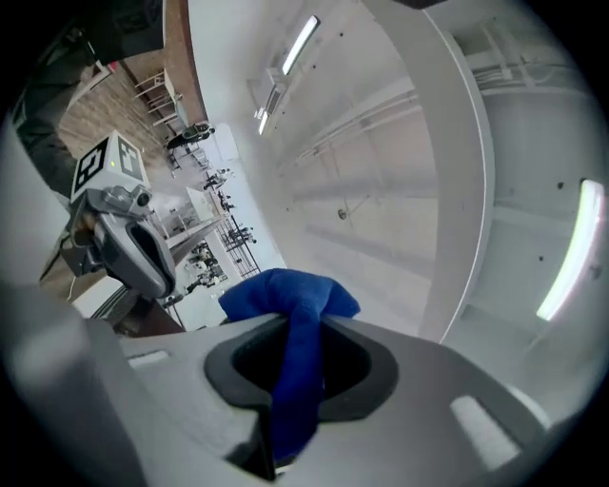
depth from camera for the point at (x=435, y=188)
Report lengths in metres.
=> That's 1.427 metres.
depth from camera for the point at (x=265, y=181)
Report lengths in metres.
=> That's 4.921 metres.
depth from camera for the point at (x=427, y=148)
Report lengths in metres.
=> That's 1.286 metres.
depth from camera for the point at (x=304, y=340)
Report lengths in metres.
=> That's 0.069 metres.
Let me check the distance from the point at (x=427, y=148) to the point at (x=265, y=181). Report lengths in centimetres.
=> Best guess: 485.0 centimetres.
